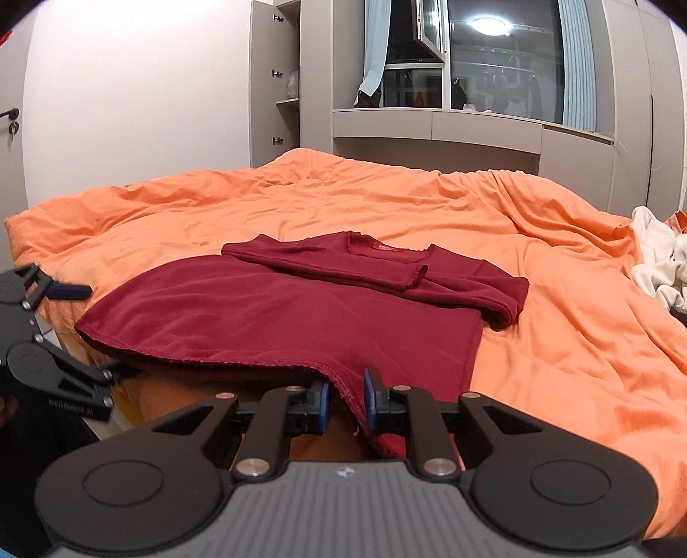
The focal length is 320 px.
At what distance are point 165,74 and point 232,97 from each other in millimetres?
571

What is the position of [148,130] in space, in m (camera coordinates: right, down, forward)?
(-1.165, -0.992, 1.399)

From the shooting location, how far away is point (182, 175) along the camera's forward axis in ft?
3.226

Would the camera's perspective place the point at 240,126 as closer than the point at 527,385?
No

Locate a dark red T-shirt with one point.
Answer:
(279,313)

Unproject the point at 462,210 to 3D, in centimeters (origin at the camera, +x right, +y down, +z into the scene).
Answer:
(36.0, -27.9, 92.6)

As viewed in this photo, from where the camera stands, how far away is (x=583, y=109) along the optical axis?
145.4 centimetres

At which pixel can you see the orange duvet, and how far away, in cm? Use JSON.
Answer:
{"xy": [430, 206], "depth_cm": 97.0}

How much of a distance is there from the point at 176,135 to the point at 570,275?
6.828ft

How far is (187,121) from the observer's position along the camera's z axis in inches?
63.22

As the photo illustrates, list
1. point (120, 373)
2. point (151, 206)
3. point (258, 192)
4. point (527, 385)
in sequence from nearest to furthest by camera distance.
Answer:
1. point (120, 373)
2. point (527, 385)
3. point (151, 206)
4. point (258, 192)

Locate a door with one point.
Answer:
(9, 116)

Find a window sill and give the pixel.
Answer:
(434, 125)

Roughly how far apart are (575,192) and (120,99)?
104.51 inches

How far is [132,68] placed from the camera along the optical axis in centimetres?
112.9

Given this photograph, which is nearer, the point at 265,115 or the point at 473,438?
the point at 473,438

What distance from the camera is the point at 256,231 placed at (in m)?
0.755

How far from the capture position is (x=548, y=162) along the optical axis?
1.450 m

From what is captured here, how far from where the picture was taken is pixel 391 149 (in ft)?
6.693

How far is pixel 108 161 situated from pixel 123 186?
2.860 feet

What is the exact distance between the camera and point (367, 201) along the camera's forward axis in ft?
3.595
